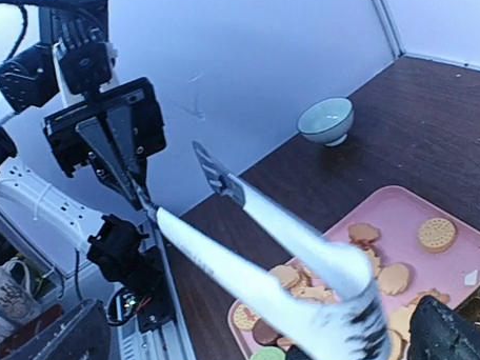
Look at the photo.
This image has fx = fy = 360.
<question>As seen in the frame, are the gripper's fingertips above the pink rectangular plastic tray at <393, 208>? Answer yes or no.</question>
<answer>No.</answer>
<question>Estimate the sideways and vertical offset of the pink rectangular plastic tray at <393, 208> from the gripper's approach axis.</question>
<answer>19.4cm right, 19.7cm down.</answer>
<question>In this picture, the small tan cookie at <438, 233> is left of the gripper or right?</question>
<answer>Right.</answer>
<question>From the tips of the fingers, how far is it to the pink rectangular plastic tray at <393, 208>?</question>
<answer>42.6cm.</answer>
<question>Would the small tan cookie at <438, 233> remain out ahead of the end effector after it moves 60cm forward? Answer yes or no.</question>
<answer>No.</answer>
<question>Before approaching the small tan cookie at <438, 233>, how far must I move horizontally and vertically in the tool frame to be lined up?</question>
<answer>22.4cm right, 17.9cm down.</answer>
